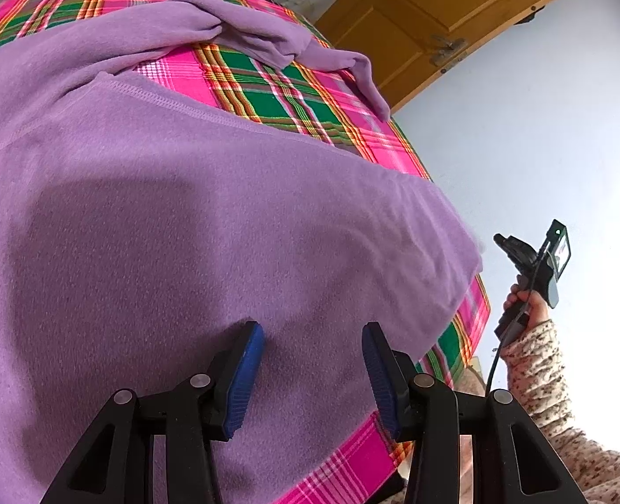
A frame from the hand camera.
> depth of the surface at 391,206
24.8 cm
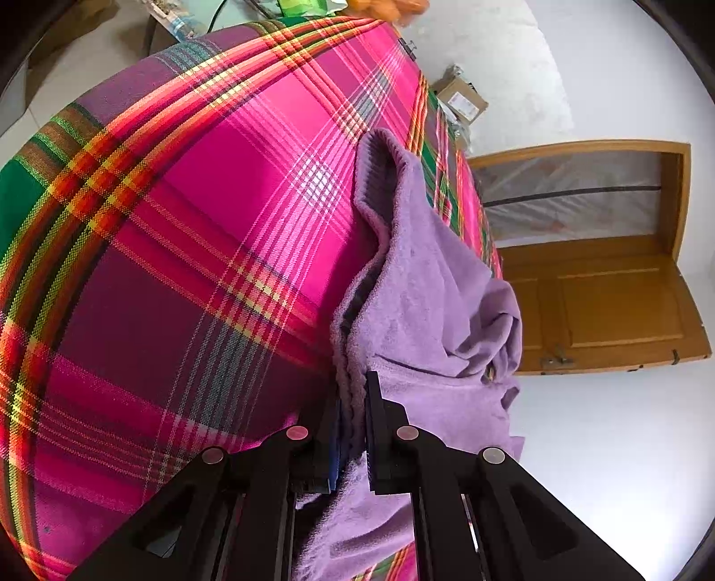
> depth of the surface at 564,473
88.2 cm
